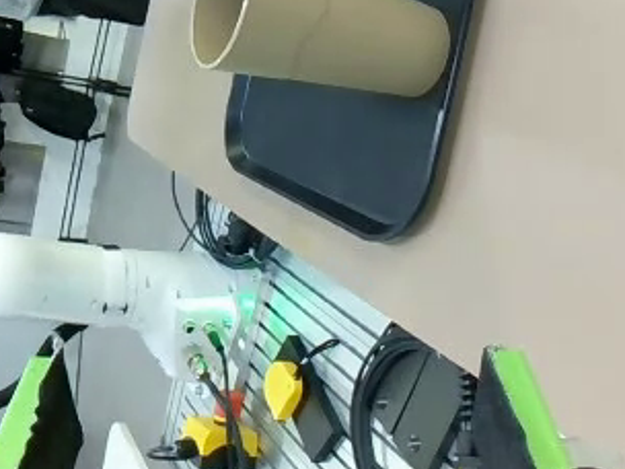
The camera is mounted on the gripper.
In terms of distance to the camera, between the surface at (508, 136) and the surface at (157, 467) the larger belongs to the surface at (157, 467).
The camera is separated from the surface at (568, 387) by 38.5 centimetres.
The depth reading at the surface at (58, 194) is 433.7 centimetres.
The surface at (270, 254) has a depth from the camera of 98.2 centimetres.
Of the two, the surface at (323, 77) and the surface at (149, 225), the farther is the surface at (149, 225).
